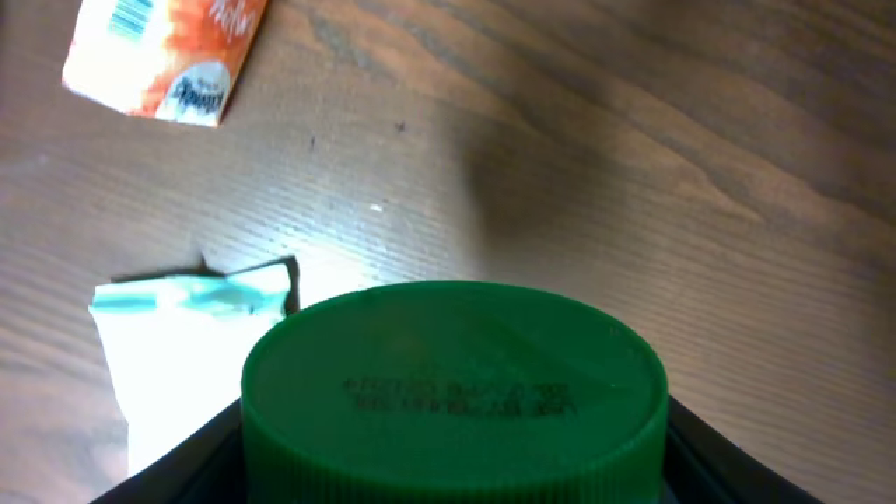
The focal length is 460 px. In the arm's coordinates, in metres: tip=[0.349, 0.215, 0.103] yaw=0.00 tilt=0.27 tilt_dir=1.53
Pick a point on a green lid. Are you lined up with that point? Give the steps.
Green lid: pixel (465, 392)
Going straight down, the gripper lands at: (442, 288)
Gap right in the image ~ 0.003 m
Gap up in the image ~ 0.019 m, ignoring height (the point only appears below the landing spot because of the viewpoint)
Image right, in the arm's axes = (cos(yaw), sin(yaw)) = (cos(0.00), sin(0.00)) = (1.000, 0.000)
Image up, in the arm's axes = (-sin(yaw), cos(yaw)) = (0.000, 1.000)
Move = gap right * image right + gap up * image up = 0.003 * (1.000, 0.000) + 0.019 * (0.000, 1.000) = (0.003, 0.019) m
New position = tip + move = (0.349, 0.215) + (0.003, 0.019) = (0.352, 0.234) m
Distance to move = sqrt(0.003**2 + 0.019**2) = 0.019 m
Lined up (within 0.02 m)? 0.019 < 0.02, so yes
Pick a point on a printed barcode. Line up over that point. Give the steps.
Printed barcode: pixel (129, 21)
Going straight down, the gripper lands at: (442, 288)
Gap right in the image ~ -0.094 m
Gap up in the image ~ 0.095 m
Image right, in the arm's axes = (cos(yaw), sin(yaw)) = (cos(0.00), sin(0.00)) = (1.000, 0.000)
Image up, in the arm's axes = (-sin(yaw), cos(yaw)) = (0.000, 1.000)
Move = gap right * image right + gap up * image up = -0.094 * (1.000, 0.000) + 0.095 * (0.000, 1.000) = (-0.094, 0.095) m
New position = tip + move = (0.349, 0.215) + (-0.094, 0.095) = (0.255, 0.310) m
Distance to move = sqrt((-0.094)**2 + 0.095**2) = 0.134 m
Lined up before the move (within 0.02 m)? 0.134 >= 0.02, so no
